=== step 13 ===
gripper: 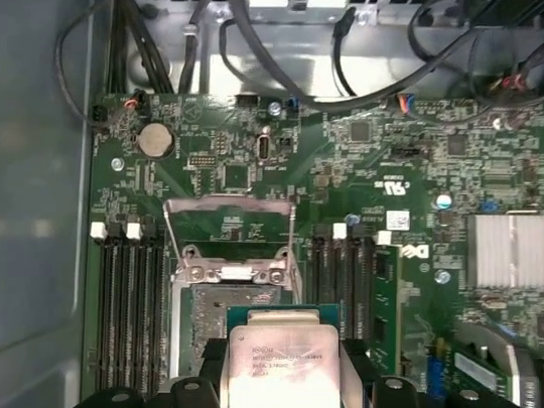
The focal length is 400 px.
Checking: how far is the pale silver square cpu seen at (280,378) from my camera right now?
About 14.8 cm

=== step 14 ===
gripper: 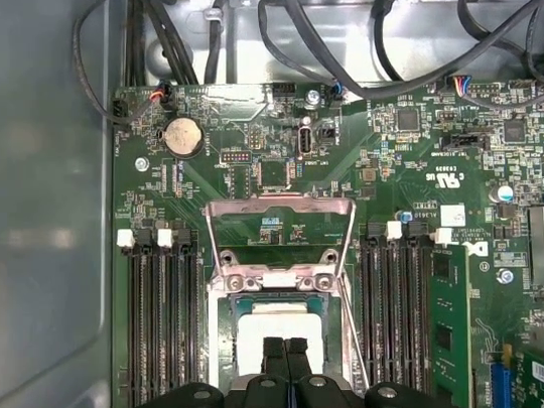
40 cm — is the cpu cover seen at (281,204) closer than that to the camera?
Yes

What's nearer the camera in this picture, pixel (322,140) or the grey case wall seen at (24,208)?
The grey case wall seen at (24,208)

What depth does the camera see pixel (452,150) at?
About 21.8 cm

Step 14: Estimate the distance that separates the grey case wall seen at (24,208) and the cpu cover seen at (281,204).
About 11.8 cm

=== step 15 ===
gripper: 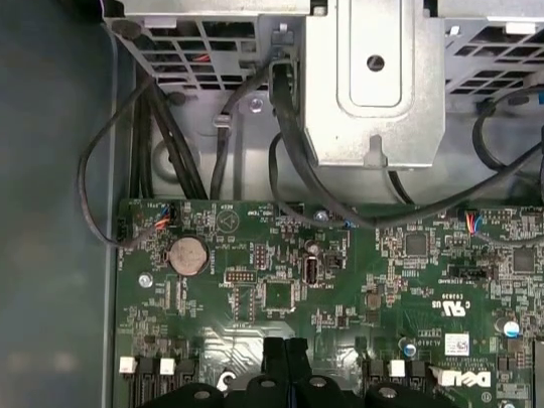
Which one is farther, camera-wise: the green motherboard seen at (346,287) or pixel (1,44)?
The green motherboard seen at (346,287)

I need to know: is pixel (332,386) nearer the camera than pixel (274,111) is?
Yes

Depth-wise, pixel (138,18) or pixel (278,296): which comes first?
Pixel (138,18)

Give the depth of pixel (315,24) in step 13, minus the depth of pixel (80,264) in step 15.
7.4 cm

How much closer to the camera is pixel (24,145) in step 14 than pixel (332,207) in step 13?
9.9 cm

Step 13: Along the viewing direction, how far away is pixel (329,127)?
About 24.2 cm

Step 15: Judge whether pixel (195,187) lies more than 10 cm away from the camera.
Yes

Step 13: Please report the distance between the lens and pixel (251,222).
About 23.7 cm

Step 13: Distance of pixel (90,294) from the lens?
About 23.2 cm

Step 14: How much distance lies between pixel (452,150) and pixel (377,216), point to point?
About 5.5 cm

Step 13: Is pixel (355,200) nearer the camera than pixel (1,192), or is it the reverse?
Pixel (1,192)

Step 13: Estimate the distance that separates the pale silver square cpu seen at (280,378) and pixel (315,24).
About 21.1 cm

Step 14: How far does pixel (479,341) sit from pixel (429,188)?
About 8.5 cm

